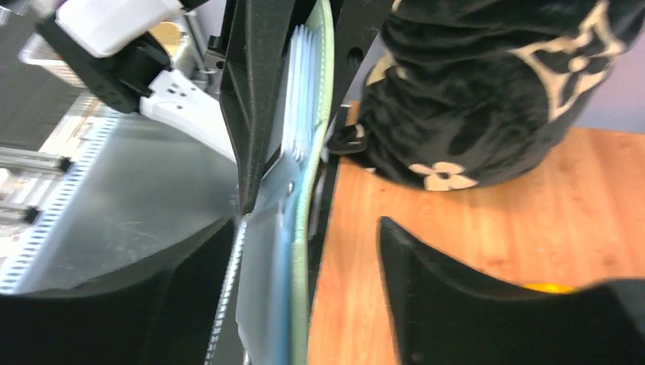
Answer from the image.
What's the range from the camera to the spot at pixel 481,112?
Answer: 17 inches.
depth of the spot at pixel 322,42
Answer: 5 inches.
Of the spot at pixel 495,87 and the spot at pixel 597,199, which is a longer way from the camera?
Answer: The spot at pixel 597,199.
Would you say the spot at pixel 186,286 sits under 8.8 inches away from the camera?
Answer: Yes.
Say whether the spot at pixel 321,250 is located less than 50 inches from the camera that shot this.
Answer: Yes.
